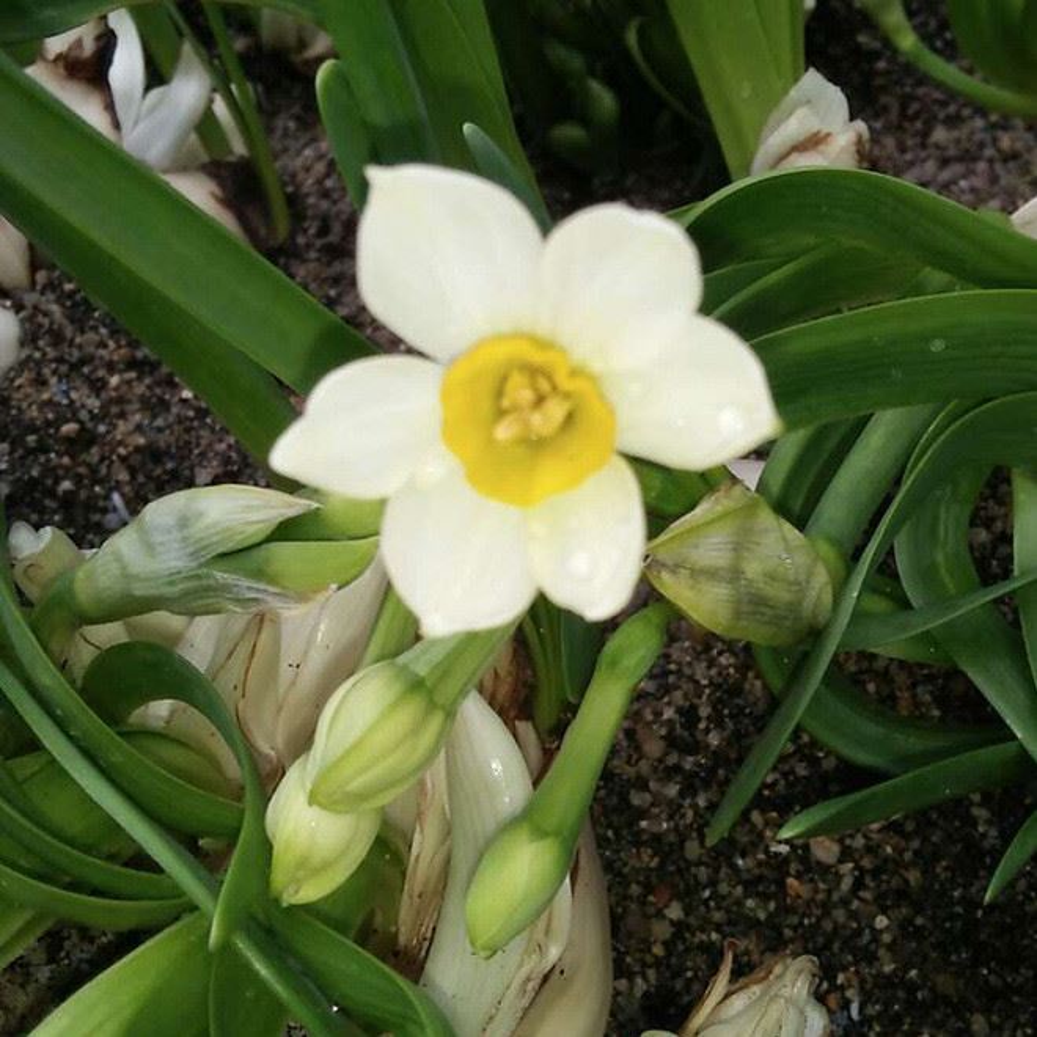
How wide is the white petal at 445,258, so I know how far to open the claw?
approx. 1.6 centimeters
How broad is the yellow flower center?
approx. 1.4 centimeters
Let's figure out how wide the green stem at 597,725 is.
approx. 0.4 centimeters
